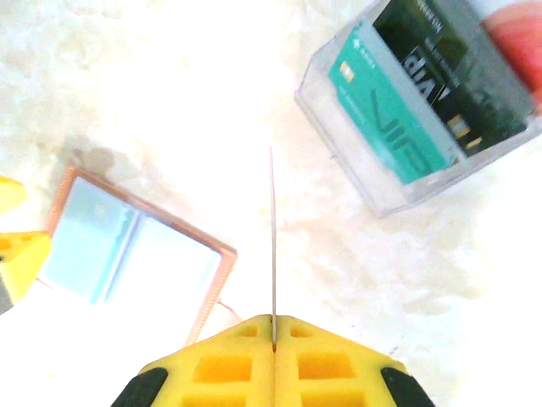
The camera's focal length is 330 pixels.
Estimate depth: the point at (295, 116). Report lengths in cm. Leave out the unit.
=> 23.6
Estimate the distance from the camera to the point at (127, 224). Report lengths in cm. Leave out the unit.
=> 25.8
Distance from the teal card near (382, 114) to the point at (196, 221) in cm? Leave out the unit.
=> 15.2
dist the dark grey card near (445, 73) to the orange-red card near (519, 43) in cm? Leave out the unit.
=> 3.1
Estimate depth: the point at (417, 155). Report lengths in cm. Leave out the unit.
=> 18.4
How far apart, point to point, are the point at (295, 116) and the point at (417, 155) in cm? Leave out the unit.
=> 9.0
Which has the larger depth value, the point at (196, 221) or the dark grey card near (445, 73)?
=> point at (196, 221)
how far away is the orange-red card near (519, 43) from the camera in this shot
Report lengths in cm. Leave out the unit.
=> 15.0
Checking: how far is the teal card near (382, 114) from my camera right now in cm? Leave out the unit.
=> 18.9
